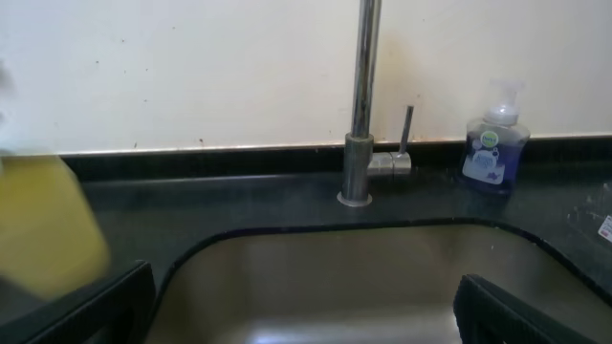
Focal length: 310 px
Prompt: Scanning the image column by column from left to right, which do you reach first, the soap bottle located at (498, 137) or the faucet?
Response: the faucet

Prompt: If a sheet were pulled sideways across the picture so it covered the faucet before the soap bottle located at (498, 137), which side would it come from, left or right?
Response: left

